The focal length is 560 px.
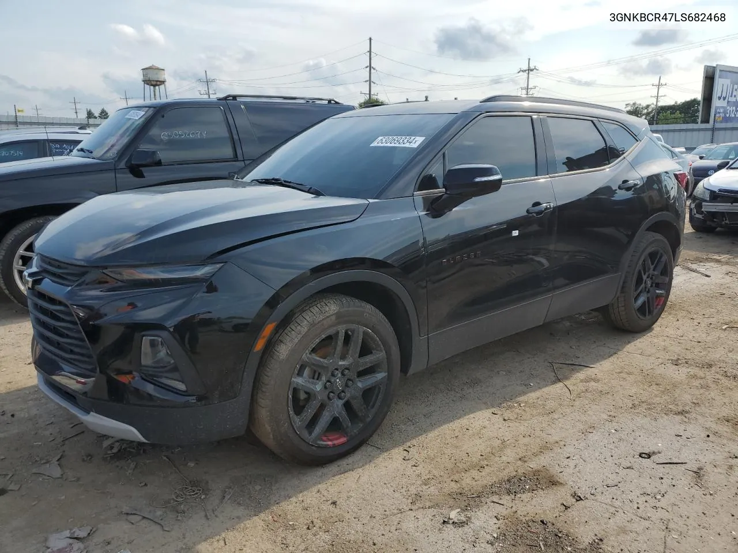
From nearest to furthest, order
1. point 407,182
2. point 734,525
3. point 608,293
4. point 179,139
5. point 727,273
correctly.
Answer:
point 734,525 < point 407,182 < point 608,293 < point 179,139 < point 727,273

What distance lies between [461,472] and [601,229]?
2.27 meters

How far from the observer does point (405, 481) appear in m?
2.81

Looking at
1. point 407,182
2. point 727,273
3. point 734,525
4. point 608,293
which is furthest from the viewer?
point 727,273

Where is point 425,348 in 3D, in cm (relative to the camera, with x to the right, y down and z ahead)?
(33, 41, 322)

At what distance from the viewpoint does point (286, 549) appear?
2.35m

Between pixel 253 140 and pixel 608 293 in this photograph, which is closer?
pixel 608 293

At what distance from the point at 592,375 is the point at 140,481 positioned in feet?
9.99

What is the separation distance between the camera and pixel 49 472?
9.36ft

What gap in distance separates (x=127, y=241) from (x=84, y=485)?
4.09ft

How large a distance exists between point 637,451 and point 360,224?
195 cm

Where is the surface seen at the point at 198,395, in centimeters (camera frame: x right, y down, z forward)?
(-74, 51, 243)

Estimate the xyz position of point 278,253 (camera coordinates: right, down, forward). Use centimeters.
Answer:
(-41, -10, 257)

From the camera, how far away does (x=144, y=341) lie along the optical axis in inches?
92.3

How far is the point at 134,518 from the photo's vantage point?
99.4 inches

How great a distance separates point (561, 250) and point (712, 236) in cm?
747

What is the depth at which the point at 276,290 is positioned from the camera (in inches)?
99.5

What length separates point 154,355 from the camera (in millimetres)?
2367

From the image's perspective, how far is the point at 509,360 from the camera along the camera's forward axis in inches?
170

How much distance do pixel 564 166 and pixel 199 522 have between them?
3225mm

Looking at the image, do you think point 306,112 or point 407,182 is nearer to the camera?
point 407,182

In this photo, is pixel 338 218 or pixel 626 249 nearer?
pixel 338 218

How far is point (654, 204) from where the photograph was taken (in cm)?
462
